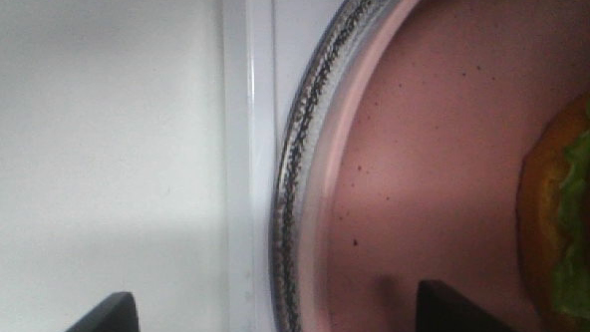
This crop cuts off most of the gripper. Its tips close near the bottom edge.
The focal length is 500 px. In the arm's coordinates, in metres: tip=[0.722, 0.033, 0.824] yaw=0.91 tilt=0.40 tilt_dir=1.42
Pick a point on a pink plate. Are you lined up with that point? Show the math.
Pink plate: at (421, 168)
Spot straight below the gripper: (198, 240)
Offset right in the image ≈ 0.060 m
Offset up in the image ≈ 0.032 m
Image right, in the arm's axes = (cos(yaw), sin(yaw)) = (cos(0.91), sin(0.91)) = (0.614, 0.790)
Image up, in the arm's axes = (-sin(yaw), cos(yaw)) = (-0.790, 0.614)
Move = offset right · image right + offset up · image up = 0.060 · (0.614, 0.790) + 0.032 · (-0.790, 0.614) = (0.012, 0.067) m
Target = tip + move = (0.722, 0.033) + (0.012, 0.067) = (0.734, 0.100) m
Length of the move = √(0.012² + 0.067²) = 0.068 m
Lined up (within 0.02 m)? 0.068 ≥ 0.02, so no
